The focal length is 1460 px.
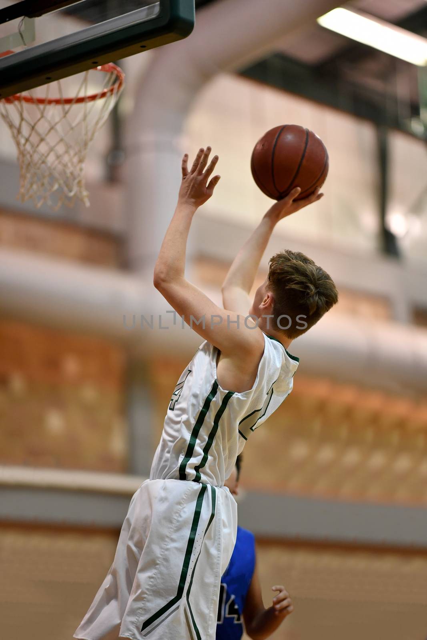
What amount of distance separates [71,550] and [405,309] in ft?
23.6

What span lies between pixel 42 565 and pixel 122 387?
2.54 meters

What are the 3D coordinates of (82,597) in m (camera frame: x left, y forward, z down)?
(1.07, 11.87, 2.26)

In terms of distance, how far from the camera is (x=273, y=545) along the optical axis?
14.0m

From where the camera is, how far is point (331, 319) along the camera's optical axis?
14.2m

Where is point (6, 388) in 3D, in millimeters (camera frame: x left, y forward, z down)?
(1788, 12570, 589)

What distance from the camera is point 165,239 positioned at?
504 centimetres

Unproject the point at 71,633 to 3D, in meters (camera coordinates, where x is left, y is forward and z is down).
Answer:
(1.13, 11.55, 2.48)

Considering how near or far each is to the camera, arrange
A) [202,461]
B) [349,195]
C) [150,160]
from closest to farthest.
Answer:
[202,461] → [150,160] → [349,195]

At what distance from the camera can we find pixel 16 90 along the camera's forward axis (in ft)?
19.6

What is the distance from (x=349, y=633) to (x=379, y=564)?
1.26m

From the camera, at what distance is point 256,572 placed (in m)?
6.80

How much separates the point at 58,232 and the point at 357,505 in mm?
4339

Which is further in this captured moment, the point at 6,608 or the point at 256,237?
the point at 6,608

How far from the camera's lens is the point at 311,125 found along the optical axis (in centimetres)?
1797

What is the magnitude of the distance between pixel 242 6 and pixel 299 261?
7.10 metres

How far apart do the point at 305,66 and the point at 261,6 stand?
6.97m

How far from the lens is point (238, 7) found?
39.1 ft

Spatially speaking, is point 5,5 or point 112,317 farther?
point 112,317

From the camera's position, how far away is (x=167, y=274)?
4902 millimetres

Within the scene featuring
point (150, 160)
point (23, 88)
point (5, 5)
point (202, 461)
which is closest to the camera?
point (202, 461)

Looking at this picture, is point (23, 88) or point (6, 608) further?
point (6, 608)

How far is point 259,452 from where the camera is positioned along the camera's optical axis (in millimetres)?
15242
